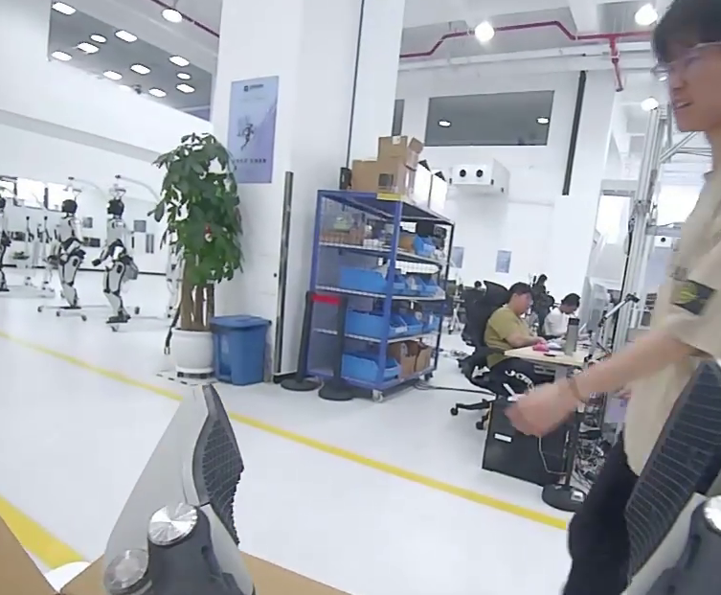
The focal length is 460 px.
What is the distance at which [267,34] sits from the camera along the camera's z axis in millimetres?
3360

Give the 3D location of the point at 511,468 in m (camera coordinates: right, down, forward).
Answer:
(0.836, 1.017, 2.496)

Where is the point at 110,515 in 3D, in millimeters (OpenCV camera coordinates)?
(-971, 866, 1885)

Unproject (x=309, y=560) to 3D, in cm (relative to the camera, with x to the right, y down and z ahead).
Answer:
(-19.9, 99.5, 169.0)

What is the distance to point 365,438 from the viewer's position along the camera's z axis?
282.5cm

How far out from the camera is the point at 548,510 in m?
2.154

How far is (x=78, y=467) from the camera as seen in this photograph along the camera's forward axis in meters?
2.242

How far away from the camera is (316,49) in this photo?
3342 mm

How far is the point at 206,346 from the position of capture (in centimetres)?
355.7

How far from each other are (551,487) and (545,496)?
0.064 metres

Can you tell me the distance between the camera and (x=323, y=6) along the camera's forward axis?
131.78 inches

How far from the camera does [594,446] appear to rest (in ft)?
8.632

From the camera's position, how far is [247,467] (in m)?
2.372
